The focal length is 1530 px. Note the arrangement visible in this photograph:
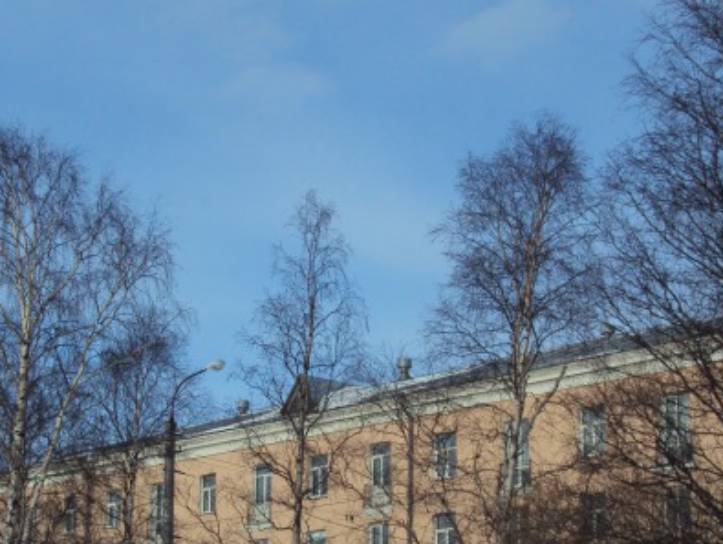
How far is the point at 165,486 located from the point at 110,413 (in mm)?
4559

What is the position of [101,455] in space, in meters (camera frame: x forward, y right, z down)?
(31.51, -5.41, 3.80)

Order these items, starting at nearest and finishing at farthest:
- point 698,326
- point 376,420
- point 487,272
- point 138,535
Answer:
1. point 698,326
2. point 487,272
3. point 138,535
4. point 376,420

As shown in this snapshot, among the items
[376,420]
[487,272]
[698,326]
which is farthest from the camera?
[376,420]

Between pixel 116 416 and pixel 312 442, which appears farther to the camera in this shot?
pixel 312 442

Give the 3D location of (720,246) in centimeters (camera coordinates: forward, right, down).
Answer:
(2050, 473, -32)

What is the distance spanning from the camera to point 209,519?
170ft

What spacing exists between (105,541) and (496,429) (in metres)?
9.20

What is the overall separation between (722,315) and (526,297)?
8296mm

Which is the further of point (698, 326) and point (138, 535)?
point (138, 535)

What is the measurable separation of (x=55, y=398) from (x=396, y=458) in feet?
50.9

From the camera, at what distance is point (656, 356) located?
20.9m

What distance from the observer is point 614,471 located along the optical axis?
2137 centimetres

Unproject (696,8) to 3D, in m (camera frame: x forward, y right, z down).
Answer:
(21.58, 4.58, -3.59)

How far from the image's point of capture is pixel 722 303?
805 inches

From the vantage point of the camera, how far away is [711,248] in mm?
20576

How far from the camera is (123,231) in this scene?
2945 cm

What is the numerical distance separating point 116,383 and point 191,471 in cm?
2389

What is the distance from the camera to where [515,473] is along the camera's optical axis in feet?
89.0

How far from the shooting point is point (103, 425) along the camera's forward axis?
30.6 m

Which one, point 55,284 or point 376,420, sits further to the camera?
point 376,420

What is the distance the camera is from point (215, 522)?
163 feet

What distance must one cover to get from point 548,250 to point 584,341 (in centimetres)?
263
